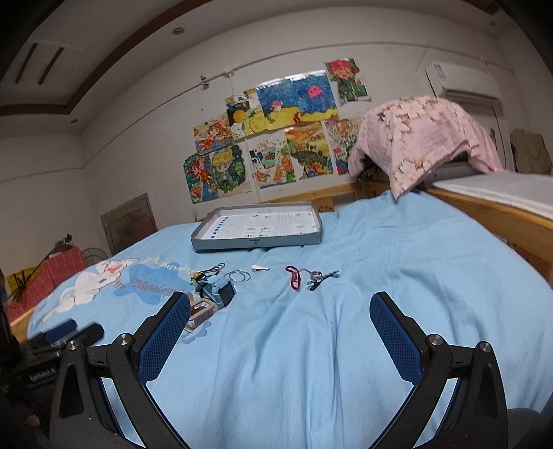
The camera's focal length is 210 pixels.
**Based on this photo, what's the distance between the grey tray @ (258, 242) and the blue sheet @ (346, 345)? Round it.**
roughly 37 centimeters

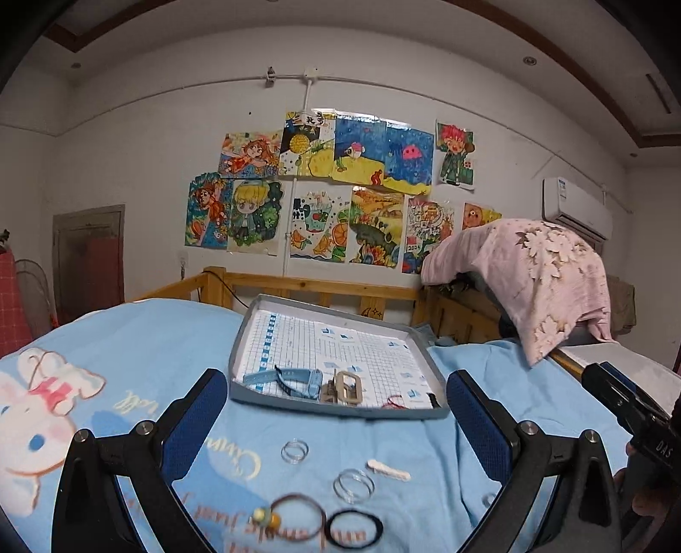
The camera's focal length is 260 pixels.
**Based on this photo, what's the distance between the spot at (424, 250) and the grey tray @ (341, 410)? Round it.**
roughly 107 centimeters

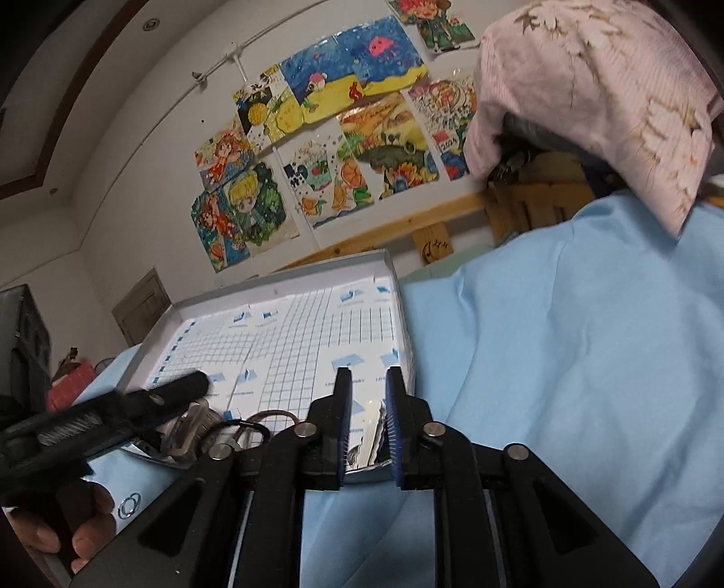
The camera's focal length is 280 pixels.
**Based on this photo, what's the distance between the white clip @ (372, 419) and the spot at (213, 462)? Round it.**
roughly 13 centimeters

